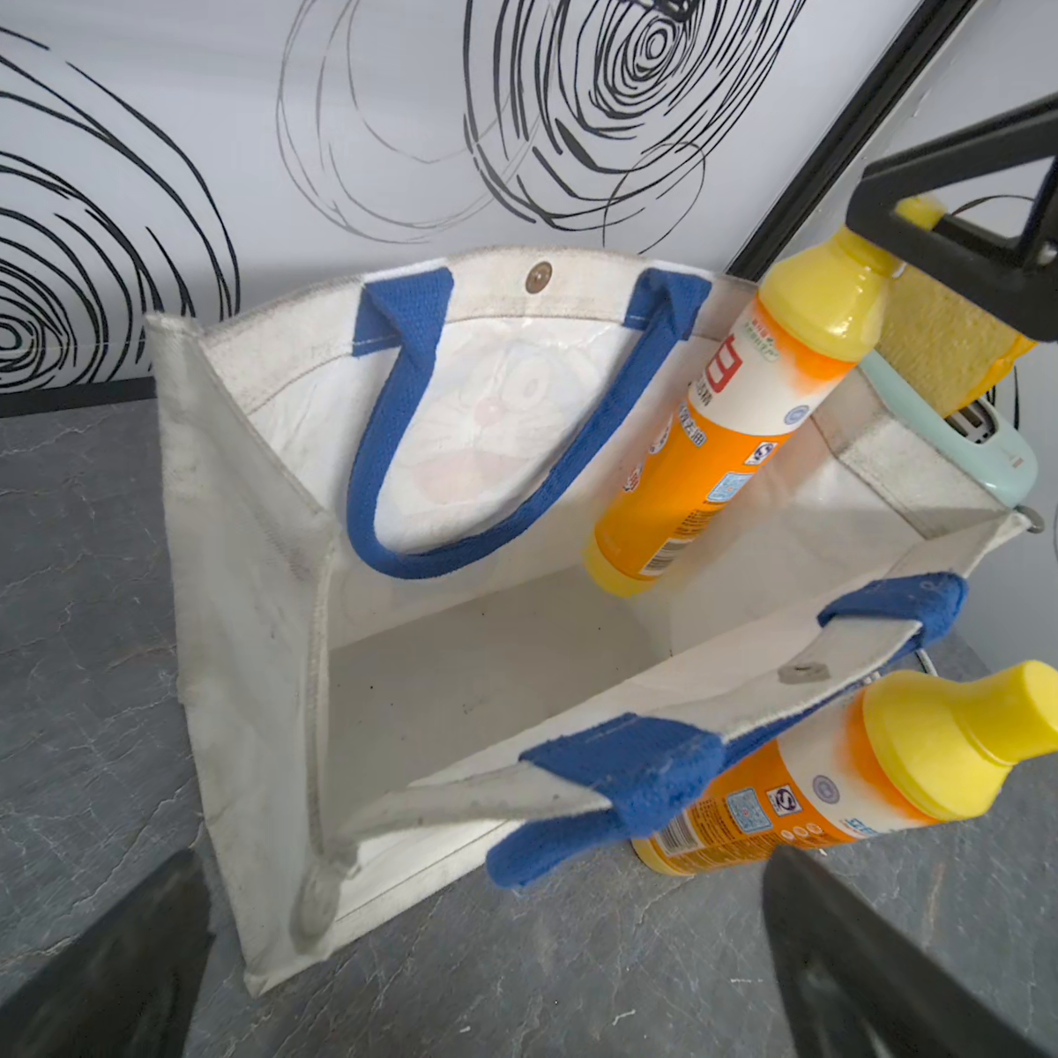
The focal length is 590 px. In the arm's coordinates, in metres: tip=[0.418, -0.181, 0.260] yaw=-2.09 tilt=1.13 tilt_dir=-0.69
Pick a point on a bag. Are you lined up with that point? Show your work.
Bag: at (434, 703)
Spot straight below the gripper: (304, 953)
Gap right in the picture ≈ 0.056 m
Gap up in the picture ≈ 0.123 m
Picture right, in the arm's axes = (cos(yaw), sin(yaw)) = (cos(-2.09), sin(-2.09)) = (-0.496, -0.868)
Picture up, in the arm's axes = (-sin(yaw), cos(yaw)) = (0.868, -0.496)
Move = gap right × picture right + gap up × picture up = 0.056 × (-0.496, -0.868) + 0.123 × (0.868, -0.496) = (0.079, -0.110) m
Goal = tip + move = (0.418, -0.181) + (0.079, -0.110) = (0.497, -0.291) m
Distance to move = √(0.079² + (-0.110)²) = 0.135 m
Lined up (within 0.02 m)? 0.135 ≥ 0.02, so no
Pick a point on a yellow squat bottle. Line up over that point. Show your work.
Yellow squat bottle: at (804, 332)
Spot straight below the gripper: (304, 953)
Gap right in the picture ≈ 0.139 m
Gap up in the picture ≈ 0.192 m
Picture right, in the arm's axes = (cos(yaw), sin(yaw)) = (cos(-2.09), sin(-2.09)) = (-0.496, -0.868)
Picture up, in the arm's axes = (-sin(yaw), cos(yaw)) = (0.868, -0.496)
Move = gap right × picture right + gap up × picture up = 0.139 × (-0.496, -0.868) + 0.192 × (0.868, -0.496) = (0.098, -0.216) m
Goal = tip + move = (0.418, -0.181) + (0.098, -0.216) = (0.516, -0.397) m
Distance to move = √(0.098² + (-0.216)²) = 0.237 m
Lined up before the move (within 0.02 m)? 0.237 ≥ 0.02, so no
